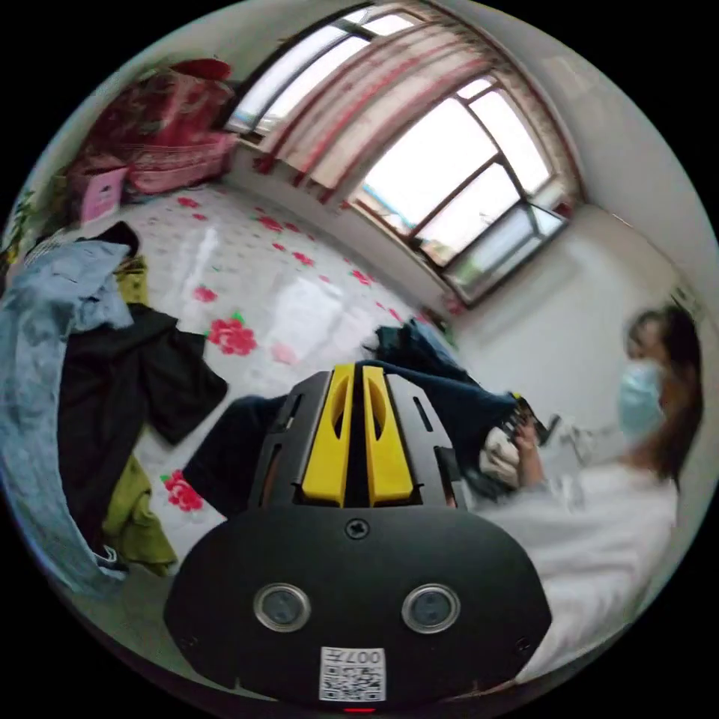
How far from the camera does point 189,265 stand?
515mm

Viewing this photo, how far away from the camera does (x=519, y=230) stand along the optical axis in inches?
57.49

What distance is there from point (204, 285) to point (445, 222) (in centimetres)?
204.1

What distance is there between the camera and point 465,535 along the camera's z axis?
42 mm

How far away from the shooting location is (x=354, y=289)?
120.8 centimetres

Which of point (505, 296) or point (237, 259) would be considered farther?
point (505, 296)

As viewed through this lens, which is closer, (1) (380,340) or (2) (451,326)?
(1) (380,340)

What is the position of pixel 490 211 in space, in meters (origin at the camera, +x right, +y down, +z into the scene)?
(1.261, -1.488, 1.489)

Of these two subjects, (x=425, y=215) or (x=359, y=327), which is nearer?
(x=359, y=327)

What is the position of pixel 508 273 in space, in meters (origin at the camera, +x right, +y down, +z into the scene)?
(1.366, -0.846, 1.571)

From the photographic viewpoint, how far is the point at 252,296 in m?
0.64

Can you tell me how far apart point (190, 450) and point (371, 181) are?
2.08 m

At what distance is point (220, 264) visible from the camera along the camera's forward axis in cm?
61.8

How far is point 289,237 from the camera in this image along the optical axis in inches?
42.98

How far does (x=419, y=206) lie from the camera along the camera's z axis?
1.54 metres

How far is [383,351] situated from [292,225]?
3.727 feet

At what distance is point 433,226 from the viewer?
1.68 meters

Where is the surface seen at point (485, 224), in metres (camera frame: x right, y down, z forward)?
(1.239, -1.397, 1.603)

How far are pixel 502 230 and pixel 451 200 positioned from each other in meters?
0.61

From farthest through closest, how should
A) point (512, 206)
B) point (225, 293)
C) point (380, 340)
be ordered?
point (512, 206) → point (380, 340) → point (225, 293)

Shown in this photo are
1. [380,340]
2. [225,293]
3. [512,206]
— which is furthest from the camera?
[512,206]

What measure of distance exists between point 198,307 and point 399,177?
1845 millimetres

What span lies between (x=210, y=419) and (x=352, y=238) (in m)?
1.59
